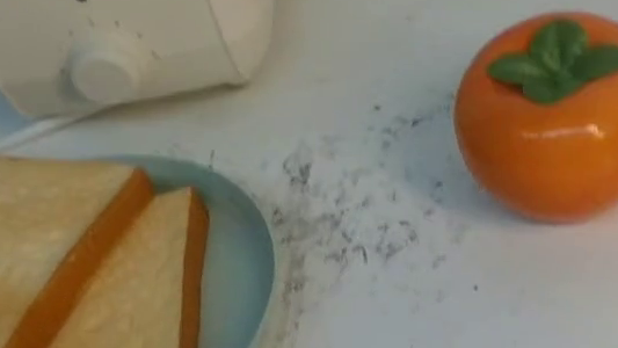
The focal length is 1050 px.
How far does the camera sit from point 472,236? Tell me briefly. 40.6 cm.
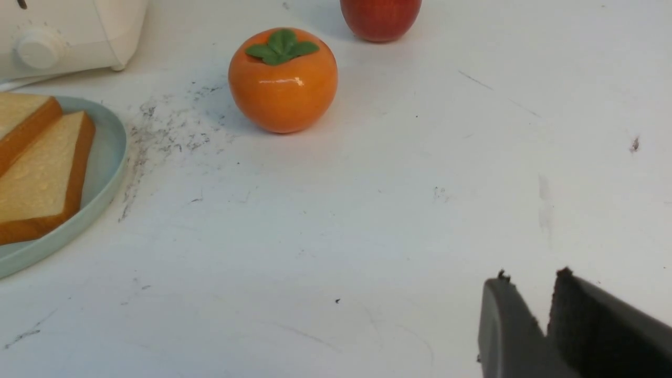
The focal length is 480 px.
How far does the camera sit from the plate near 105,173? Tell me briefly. 34.4 cm.
